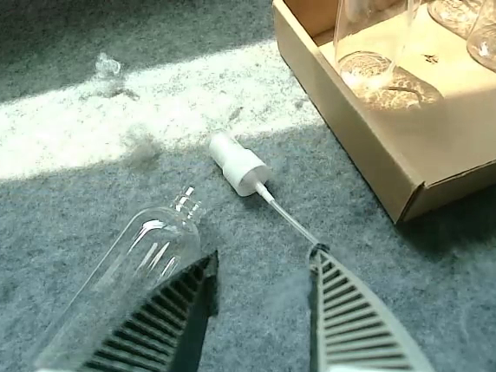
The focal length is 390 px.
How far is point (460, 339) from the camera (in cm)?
18.2
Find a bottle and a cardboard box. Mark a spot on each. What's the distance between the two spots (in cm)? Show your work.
Bottle: at (159, 243), depth ~ 22.7 cm
Cardboard box: at (427, 153), depth ~ 22.5 cm
Gap in the image plane ~ 16.2 cm
Depth gap = 22.7 - 22.5 = 0.2 cm
Distance = sqrt(gap in the image plane**2 + depth gap**2) = sqrt(16.2**2 + 0.2**2) = 16.2 cm
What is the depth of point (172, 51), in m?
0.294
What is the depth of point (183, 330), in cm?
9.9
